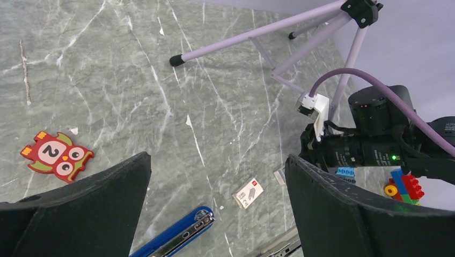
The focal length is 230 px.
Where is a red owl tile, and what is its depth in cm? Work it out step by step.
Location: (59, 157)
Opposite edges: (35, 143), (79, 171)
Size in the image = sqrt((79 - 35)^2 + (171 - 143)^2) = 52 px
Physical size ≈ 6.3 cm
Distance from the camera = focal length * physical size / size in the image = 230 * 6.3 / 52 = 27.9 cm
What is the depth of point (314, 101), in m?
0.367
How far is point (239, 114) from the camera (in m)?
0.486
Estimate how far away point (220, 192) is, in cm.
40.9
